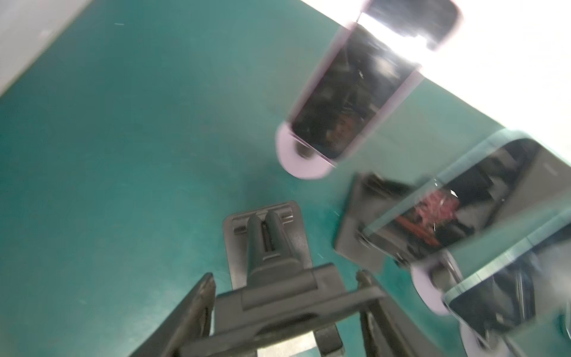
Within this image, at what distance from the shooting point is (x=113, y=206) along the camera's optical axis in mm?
209

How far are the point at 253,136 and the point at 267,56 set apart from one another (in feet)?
0.414

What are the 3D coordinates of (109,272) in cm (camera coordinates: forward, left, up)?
(19.5, 16.8, -9.1)

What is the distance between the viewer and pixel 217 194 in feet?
0.778

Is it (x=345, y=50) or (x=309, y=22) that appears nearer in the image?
(x=345, y=50)

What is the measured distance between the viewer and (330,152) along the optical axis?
0.708 feet

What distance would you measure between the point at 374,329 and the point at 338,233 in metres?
0.188

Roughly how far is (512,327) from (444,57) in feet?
1.231

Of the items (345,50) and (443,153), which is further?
(443,153)

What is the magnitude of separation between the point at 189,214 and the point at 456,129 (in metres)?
0.467

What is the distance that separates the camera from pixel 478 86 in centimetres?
37.3

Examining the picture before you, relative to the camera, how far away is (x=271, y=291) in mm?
74

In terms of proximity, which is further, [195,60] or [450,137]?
[450,137]

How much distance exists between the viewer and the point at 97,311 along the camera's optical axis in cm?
18.6

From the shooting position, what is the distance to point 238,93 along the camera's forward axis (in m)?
0.276

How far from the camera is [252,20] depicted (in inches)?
12.34

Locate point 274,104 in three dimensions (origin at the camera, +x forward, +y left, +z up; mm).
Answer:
(286, 11, 90)
